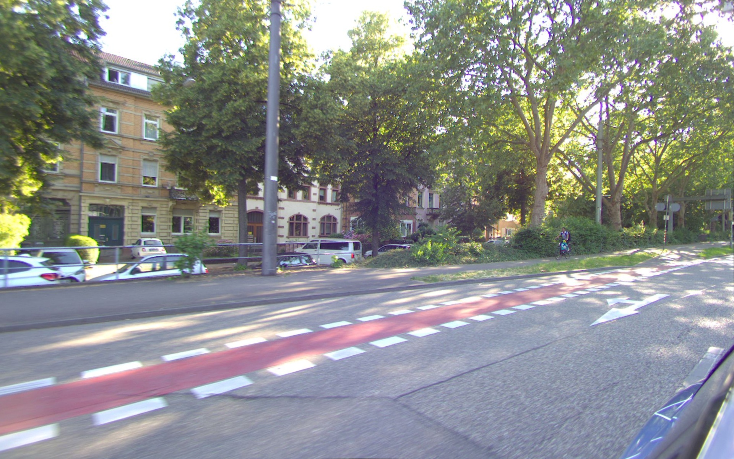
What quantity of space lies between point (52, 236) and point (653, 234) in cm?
4549

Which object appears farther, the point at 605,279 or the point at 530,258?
the point at 530,258

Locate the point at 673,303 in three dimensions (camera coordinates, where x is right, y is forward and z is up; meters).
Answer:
(6.33, 7.72, -1.54)

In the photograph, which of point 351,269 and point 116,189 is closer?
point 351,269

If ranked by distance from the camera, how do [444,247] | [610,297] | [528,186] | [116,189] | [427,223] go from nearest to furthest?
1. [610,297]
2. [444,247]
3. [116,189]
4. [528,186]
5. [427,223]

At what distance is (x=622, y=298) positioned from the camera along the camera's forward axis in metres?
8.33

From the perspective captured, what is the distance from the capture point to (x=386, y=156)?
23.6 meters

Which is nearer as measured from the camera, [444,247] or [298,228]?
[444,247]

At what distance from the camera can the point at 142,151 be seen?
28.9 metres

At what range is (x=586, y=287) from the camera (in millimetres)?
9949

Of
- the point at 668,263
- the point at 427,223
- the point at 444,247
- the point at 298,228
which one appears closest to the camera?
the point at 444,247

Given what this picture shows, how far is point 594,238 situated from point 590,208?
142 feet

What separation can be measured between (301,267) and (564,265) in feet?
33.7

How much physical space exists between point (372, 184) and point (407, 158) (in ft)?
10.7

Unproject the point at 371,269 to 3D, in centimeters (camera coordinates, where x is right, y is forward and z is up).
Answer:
(32, 1294, -144)

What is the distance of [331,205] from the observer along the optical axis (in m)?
40.9

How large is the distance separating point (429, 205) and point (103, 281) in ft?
151

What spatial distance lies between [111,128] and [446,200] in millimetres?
30092

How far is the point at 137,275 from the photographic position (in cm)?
1131

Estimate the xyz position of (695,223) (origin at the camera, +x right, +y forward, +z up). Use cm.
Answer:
(3821, 4345, 19)

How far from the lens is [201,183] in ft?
78.1

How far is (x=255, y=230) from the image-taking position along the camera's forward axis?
35386mm

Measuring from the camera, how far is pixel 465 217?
3431cm
